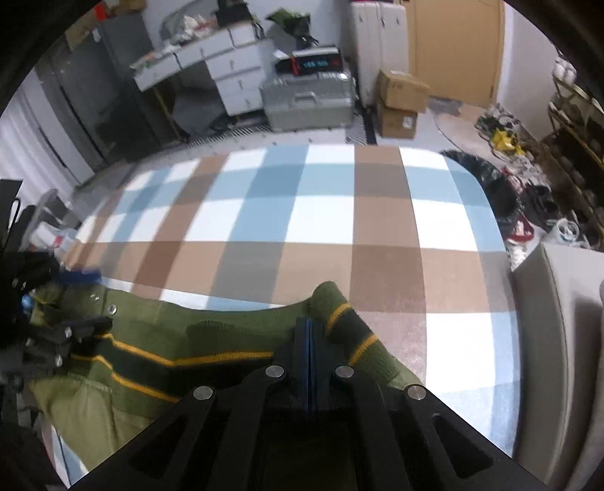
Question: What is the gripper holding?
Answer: green striped fabric

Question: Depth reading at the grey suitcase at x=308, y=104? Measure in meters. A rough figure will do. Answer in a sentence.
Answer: It's roughly 0.91 m from the lens.

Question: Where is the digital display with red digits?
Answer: It is on top of the silver case.

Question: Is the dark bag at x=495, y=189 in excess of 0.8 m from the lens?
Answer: No

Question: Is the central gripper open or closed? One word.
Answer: Closed

